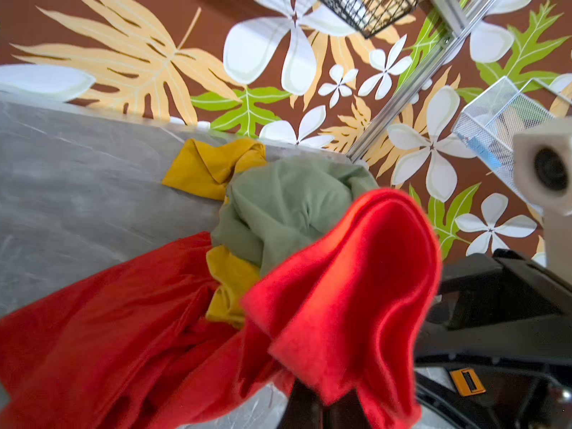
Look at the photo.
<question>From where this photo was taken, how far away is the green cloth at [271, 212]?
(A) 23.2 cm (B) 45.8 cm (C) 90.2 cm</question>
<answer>A</answer>
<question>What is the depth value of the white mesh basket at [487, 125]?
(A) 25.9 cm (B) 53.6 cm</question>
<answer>B</answer>
